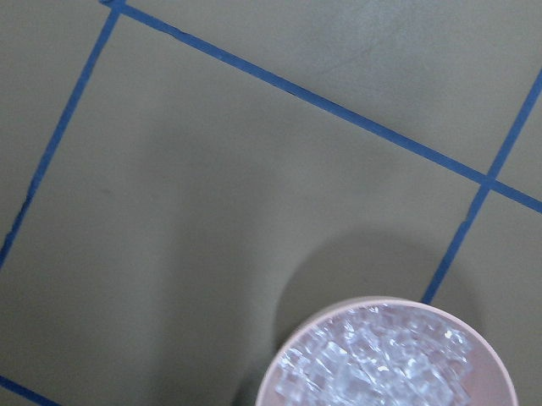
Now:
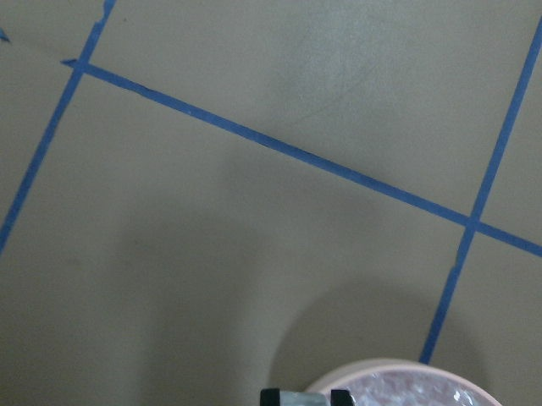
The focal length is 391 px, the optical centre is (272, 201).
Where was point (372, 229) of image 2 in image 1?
[388, 181]
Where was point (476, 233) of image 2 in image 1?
[490, 191]
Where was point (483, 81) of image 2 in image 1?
[518, 39]
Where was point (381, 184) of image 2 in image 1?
[402, 138]
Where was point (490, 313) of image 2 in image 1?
[494, 267]
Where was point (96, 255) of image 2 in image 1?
[130, 188]
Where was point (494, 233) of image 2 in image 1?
[508, 192]
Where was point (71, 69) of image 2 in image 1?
[109, 9]
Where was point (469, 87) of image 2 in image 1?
[502, 44]
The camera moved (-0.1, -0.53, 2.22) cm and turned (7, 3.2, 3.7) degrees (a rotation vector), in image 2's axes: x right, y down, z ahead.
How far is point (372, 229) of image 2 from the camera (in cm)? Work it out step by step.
Same point in image 1: (388, 181)
Lens distortion: small
Without the rotation = (388, 181) rotated by (-7, -3.2, -3.7) degrees = (365, 222)
Disparity in x = 365 - 372 = -7 px, too small to triangulate
Depth by eye ~ 37.0 cm
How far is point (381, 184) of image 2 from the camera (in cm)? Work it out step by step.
Same point in image 1: (402, 138)
Lens distortion: small
Without the rotation = (402, 138) rotated by (-7, -3.2, -3.7) degrees = (374, 180)
Disparity in x = 374 - 381 = -7 px, too small to triangulate
Depth by eye ~ 37.3 cm
